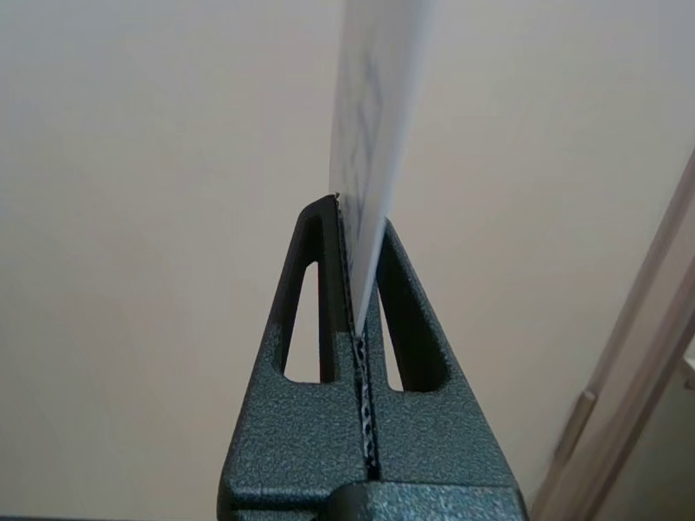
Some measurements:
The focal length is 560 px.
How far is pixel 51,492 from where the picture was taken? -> It's about 71.9 cm away.
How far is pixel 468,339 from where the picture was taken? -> It's about 64.1 cm away.
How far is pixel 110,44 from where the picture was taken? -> It's about 45.3 cm away.
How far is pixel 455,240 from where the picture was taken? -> It's about 57.7 cm away.
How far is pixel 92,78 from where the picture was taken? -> It's about 46.6 cm away.
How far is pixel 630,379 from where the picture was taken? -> It's about 66.0 cm away.
